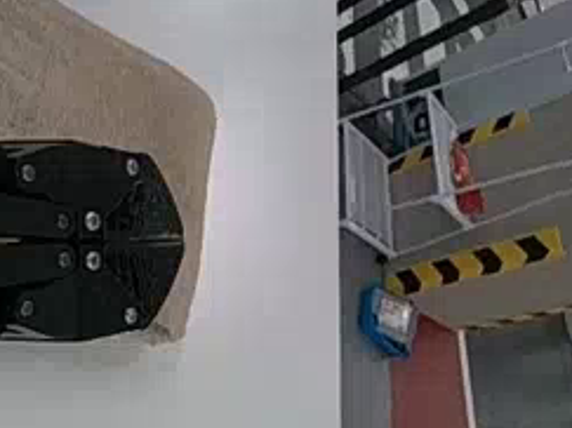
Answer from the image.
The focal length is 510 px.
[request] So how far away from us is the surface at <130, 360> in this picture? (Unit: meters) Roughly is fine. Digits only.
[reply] 0.32
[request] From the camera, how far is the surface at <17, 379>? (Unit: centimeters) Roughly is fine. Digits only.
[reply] 27
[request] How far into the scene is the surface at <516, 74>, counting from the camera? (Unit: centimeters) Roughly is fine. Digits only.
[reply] 227
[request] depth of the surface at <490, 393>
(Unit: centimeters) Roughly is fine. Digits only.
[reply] 304
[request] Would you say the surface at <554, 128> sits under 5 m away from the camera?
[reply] Yes
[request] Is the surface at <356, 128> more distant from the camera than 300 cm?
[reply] No
